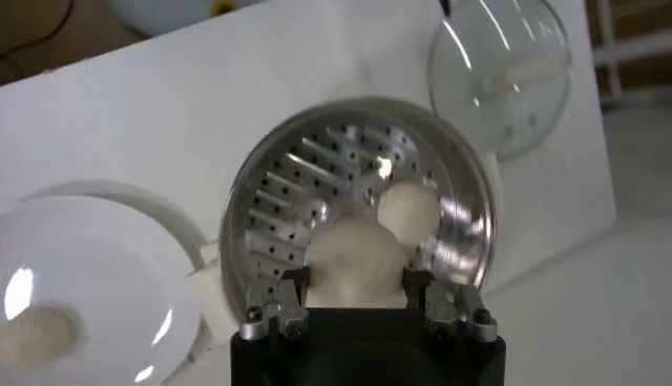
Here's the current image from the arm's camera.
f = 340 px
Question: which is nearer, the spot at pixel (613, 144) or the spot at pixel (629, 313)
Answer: The spot at pixel (629, 313).

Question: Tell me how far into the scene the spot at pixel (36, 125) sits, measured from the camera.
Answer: 44.1 cm.

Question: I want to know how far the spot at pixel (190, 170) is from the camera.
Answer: 49.4 cm.

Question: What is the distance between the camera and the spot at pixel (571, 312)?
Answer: 55.3 cm.

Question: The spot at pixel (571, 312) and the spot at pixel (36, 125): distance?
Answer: 82.6 cm.

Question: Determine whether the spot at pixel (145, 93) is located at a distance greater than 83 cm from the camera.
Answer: No.

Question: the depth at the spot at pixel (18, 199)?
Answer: 45.0 cm.

